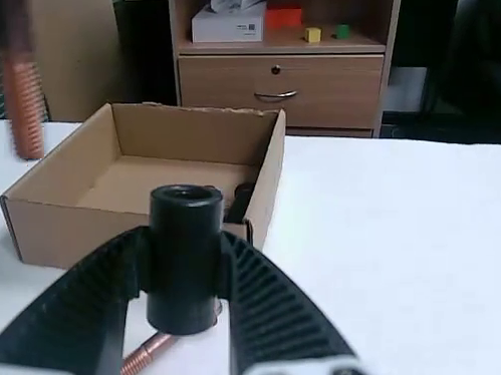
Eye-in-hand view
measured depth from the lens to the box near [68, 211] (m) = 0.26
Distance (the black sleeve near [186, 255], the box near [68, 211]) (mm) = 159
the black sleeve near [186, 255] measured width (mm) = 19
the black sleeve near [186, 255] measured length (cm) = 4
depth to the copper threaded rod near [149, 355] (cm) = 22
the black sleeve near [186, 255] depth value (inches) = 5
